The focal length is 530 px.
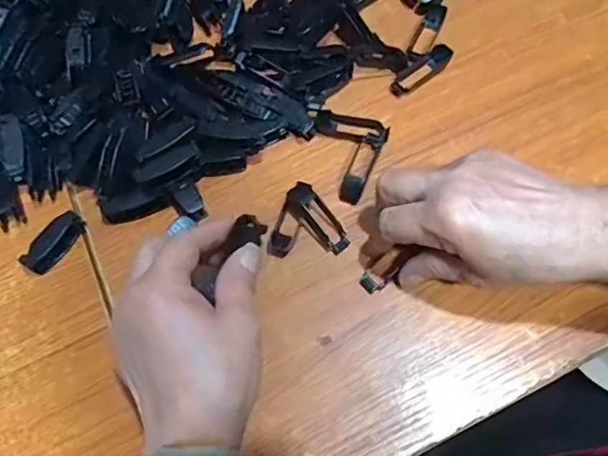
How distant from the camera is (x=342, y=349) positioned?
0.347 meters

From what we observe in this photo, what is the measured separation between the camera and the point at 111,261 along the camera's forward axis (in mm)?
381

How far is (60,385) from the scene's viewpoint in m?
0.347

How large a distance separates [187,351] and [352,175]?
18.5cm

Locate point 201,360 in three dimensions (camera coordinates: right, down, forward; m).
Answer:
(-0.050, 0.065, 0.260)

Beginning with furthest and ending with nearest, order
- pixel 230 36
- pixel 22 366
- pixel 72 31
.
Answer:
pixel 230 36 > pixel 72 31 > pixel 22 366

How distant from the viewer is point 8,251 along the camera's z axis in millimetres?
390

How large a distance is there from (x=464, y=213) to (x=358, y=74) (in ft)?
0.628

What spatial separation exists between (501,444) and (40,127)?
0.446 metres

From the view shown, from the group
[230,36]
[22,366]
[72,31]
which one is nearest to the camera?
[22,366]

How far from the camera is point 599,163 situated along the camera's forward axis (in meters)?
0.390

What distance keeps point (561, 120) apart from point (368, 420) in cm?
26.8

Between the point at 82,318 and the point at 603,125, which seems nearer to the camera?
the point at 82,318

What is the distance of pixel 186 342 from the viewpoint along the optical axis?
26.2 centimetres

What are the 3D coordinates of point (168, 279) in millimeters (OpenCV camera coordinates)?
(-71, 27, 277)

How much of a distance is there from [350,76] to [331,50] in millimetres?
26

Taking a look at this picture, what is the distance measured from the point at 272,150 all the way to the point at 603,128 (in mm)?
251

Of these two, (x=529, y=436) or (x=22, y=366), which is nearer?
(x=22, y=366)

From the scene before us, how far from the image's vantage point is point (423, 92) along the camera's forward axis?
1.390 ft

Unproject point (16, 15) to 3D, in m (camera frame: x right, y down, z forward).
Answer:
(-0.226, -0.167, 0.416)

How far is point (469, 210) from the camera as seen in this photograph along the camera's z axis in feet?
0.941

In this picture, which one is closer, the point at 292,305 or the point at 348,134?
the point at 292,305

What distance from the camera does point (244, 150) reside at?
1.304 feet
